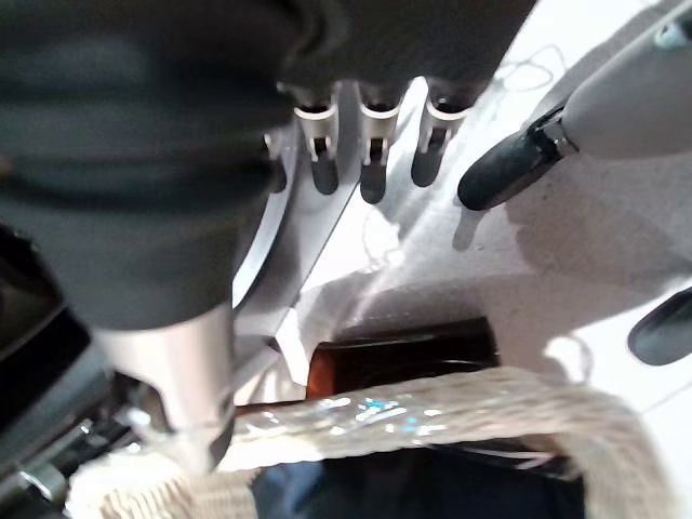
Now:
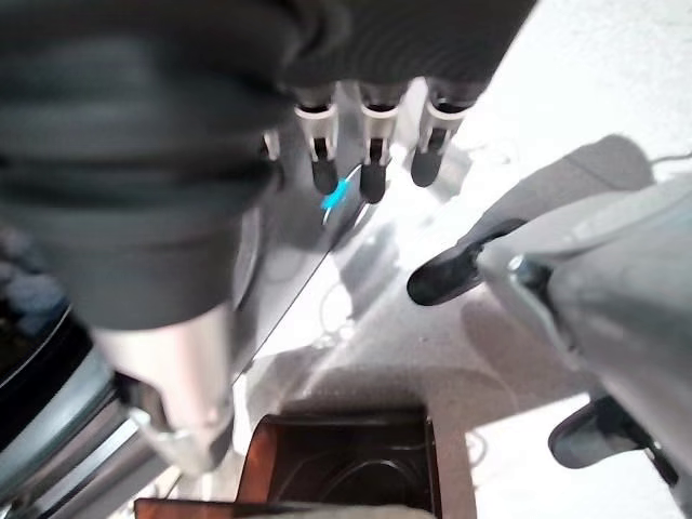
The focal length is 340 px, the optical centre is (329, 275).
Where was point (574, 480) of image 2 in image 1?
[657, 379]
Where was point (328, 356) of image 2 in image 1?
[376, 279]
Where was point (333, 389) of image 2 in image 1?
[385, 313]
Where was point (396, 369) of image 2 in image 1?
[451, 284]
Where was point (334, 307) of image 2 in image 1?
[378, 227]
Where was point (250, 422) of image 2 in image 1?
[305, 352]
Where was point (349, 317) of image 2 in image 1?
[395, 235]
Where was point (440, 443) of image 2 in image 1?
[504, 355]
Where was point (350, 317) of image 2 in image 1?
[397, 235]
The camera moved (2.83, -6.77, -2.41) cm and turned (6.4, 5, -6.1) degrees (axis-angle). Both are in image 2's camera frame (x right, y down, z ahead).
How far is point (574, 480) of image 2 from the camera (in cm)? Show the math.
Match in image 1: (657, 379)
Lens distortion: small
With the camera's turn undone = (657, 379) rotated by (-6.4, -5, 6.1) degrees = (603, 445)
Parallax in y = 445 - 480 = -35 px
Pixels from centre = 445 - 275 = 170 px
Depth = (focal length · move down - pixels from centre · move ahead) / parallax = (340 · (-6.77) - 170 · (-2.41)) / (-35) = (-2301.8 - (-409.7)) / (-35) = -1892.1 / (-35) = 54.1 cm
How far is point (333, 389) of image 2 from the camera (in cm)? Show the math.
Match in image 1: (385, 313)
Lens distortion: small
With the camera's turn undone = (385, 313) rotated by (-6.4, -5, 6.1) degrees = (349, 356)
Parallax in y = 356 - 389 = -33 px
Pixels from centre = 356 - 275 = 81 px
Depth = (focal length · move down - pixels from centre · move ahead) / parallax = (340 · (-6.77) - 81 · (-2.41)) / (-33) = (-2301.8 - (-195.21)) / (-33) = -2106.59 / (-33) = 63.8 cm
